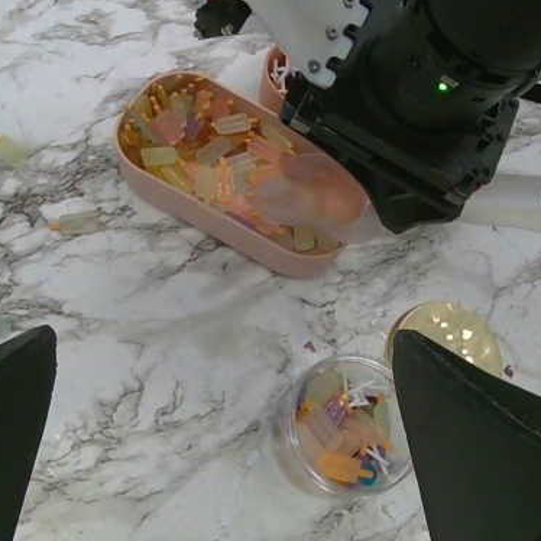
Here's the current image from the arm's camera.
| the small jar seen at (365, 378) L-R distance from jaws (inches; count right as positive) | +3.4 |
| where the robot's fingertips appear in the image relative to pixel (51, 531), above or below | above |
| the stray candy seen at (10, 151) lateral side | left |
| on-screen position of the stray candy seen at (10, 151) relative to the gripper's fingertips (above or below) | above |
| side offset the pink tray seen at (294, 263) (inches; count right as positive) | +1.5 |
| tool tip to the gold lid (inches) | 12.3 |
